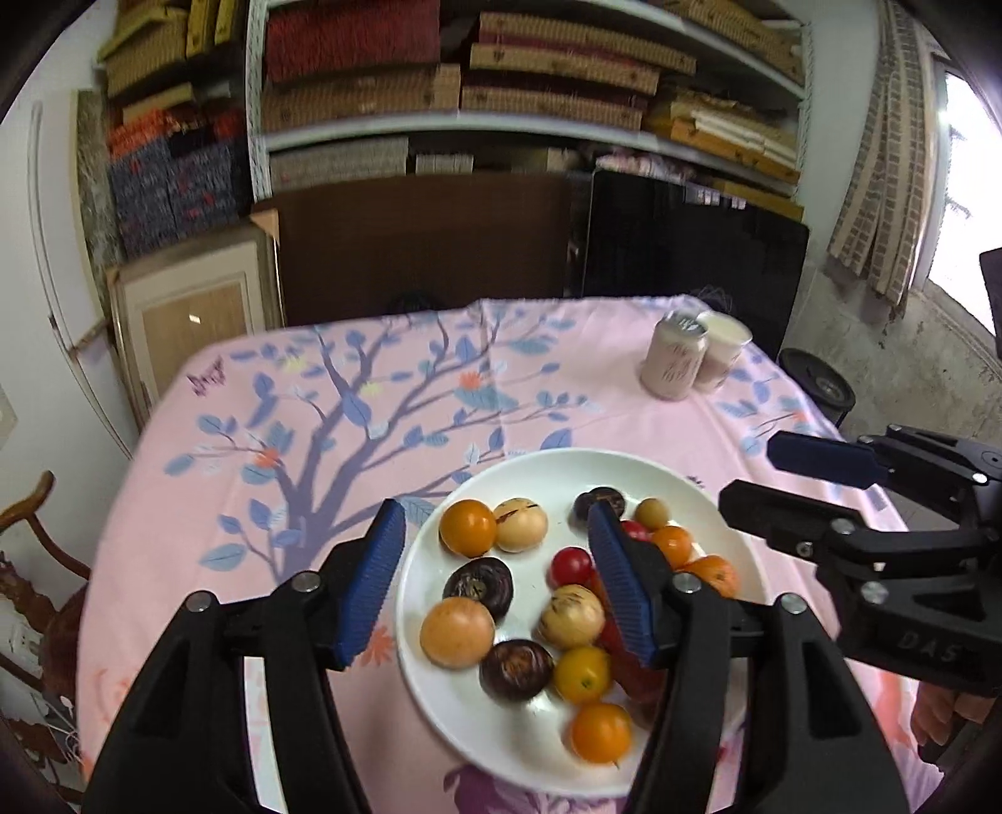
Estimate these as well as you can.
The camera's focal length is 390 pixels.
If you walked around to the far side and faced the camera, would the red fruit near (572, 566) be on your right or left relative to the paper cup? -> Right.
In the camera's view, should the gripper head right or left to get from the orange fruit near (468, 530) to the paper cup? -> Right.
